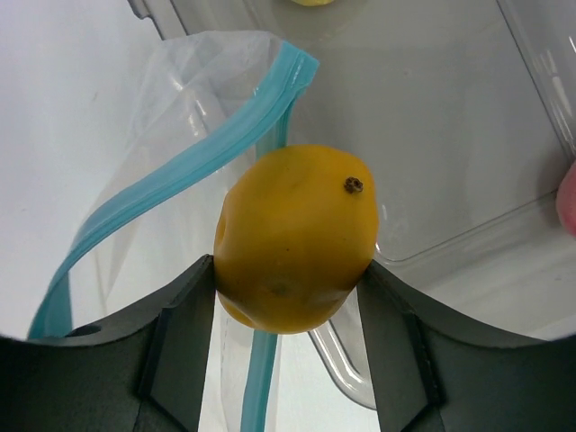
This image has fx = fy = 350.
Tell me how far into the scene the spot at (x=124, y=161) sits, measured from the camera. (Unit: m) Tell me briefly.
That's 0.32 metres.
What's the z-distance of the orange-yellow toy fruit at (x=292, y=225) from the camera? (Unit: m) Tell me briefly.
Depth: 0.11 metres.
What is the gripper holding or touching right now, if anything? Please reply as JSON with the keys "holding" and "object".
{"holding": true, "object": "orange-yellow toy fruit"}
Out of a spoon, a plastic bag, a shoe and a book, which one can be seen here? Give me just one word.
Bag
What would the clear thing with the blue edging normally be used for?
Storing or carrying items
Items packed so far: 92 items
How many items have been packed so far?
So far, 92 items have been packed.
